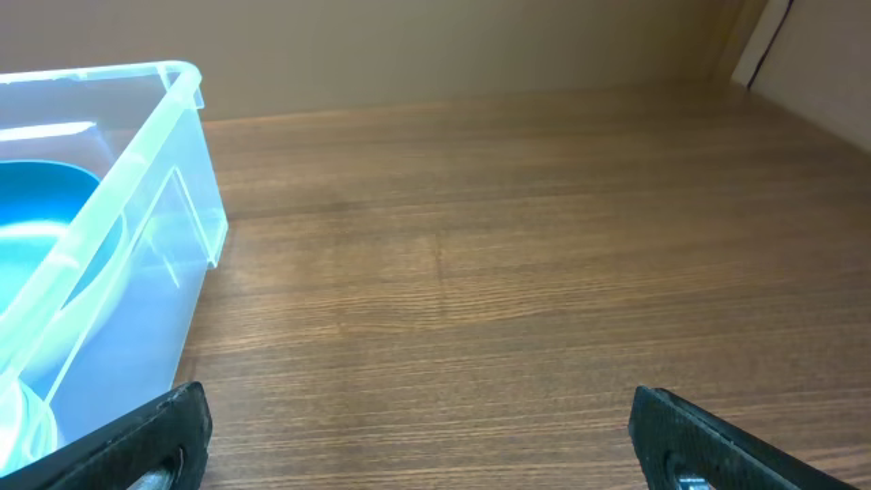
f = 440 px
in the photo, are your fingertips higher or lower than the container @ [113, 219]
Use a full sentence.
The fingertips are lower in the photo.
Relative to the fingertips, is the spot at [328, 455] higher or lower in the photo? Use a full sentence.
The spot at [328, 455] is lower in the photo.
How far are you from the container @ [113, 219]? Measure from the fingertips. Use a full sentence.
Measured at the fingertips, my distance to the container is 7.4 in.
